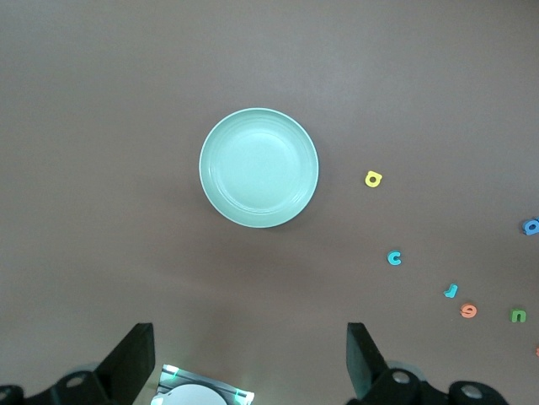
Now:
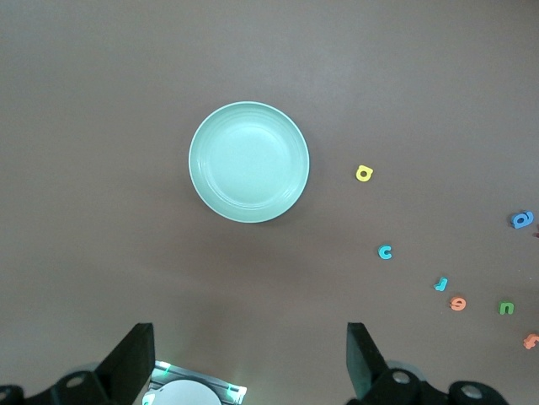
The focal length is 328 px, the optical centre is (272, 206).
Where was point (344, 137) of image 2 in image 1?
[354, 143]
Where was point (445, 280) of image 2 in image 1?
[455, 287]
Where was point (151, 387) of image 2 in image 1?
[159, 391]
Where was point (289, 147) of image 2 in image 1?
[298, 152]
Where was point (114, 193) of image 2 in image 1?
[126, 198]
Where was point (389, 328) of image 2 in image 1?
[398, 335]
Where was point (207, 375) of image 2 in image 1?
[215, 380]
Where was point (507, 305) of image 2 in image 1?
[519, 313]
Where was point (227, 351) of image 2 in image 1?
[235, 356]
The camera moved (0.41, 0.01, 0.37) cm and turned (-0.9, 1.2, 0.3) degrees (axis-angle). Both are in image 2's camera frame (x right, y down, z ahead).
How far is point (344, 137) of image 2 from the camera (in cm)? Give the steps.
Same point in image 1: (354, 143)
Lens distortion: small
Corrected for the turn = (354, 143) rotated by (0.9, -1.2, -0.3) degrees = (347, 138)
Disparity in x = 347 - 344 = 3 px, too small to triangulate
Depth by eye ≈ 53.9 cm
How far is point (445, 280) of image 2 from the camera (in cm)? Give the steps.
Same point in image 1: (455, 287)
Lens distortion: small
Corrected for the turn = (455, 287) rotated by (0.9, -1.2, -0.3) degrees = (446, 280)
Disparity in x = 446 - 445 = 1 px, too small to triangulate
Depth by eye ≈ 58.7 cm
